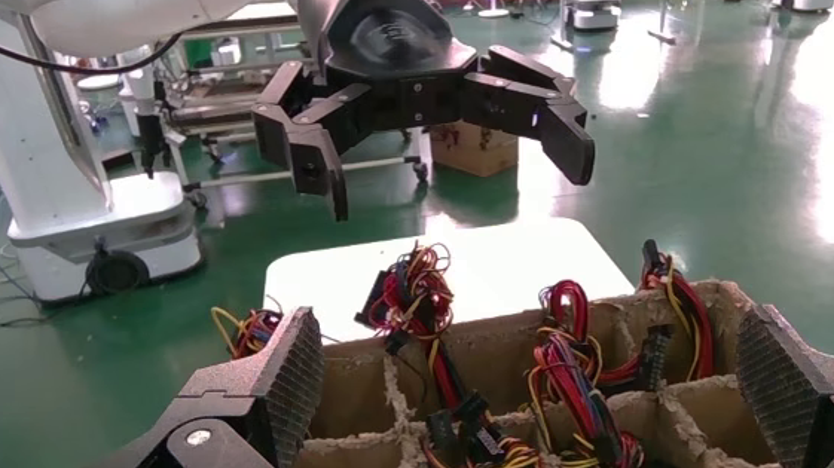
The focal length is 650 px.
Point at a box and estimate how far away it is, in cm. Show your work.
Pixel: (472, 149)
Opposite edges: (432, 139), (516, 160)
Size in the image = √((516 − 432)² + (160 − 139)²) = 87 px
Actual size ≈ 46.3 cm
Depth = focal length × actual size ÷ size in the image = 650 × 46.3 ÷ 87 = 345.9 cm
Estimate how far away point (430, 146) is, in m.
3.550
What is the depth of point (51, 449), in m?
1.890
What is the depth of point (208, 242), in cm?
290.5
